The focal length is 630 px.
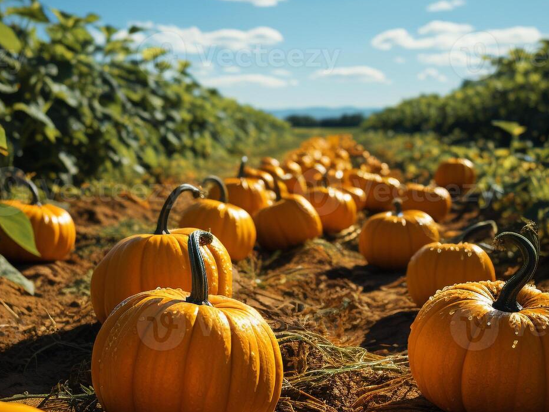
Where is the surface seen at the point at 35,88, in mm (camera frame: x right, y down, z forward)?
(-2279, -1117, 6029)

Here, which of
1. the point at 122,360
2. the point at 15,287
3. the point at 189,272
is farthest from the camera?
the point at 15,287

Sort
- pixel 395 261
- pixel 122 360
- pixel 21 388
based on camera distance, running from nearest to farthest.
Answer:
pixel 122 360 < pixel 21 388 < pixel 395 261

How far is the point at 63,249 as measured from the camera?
472 cm

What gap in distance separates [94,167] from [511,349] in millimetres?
6602

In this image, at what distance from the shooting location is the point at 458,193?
28.3 ft

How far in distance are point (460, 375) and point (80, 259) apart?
11.4 feet

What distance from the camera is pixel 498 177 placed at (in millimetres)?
7754

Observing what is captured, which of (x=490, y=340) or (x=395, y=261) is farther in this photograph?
(x=395, y=261)

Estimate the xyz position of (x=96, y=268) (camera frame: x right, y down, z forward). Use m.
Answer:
(-0.94, 0.33, 3.34)

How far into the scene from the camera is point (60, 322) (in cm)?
360

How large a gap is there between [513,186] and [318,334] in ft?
12.0

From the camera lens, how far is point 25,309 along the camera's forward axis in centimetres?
370

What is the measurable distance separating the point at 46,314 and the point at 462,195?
621 centimetres

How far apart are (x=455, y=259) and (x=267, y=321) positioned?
1.32m

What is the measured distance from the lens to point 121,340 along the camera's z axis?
222cm

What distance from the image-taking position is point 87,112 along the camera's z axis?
688 cm

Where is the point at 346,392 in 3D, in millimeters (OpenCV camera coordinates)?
(317, 825, 2792)

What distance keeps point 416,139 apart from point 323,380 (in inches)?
652

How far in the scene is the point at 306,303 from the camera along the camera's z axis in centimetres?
405

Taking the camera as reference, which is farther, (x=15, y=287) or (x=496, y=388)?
(x=15, y=287)

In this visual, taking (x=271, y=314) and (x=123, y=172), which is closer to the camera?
(x=271, y=314)

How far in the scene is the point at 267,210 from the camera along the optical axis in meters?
5.78
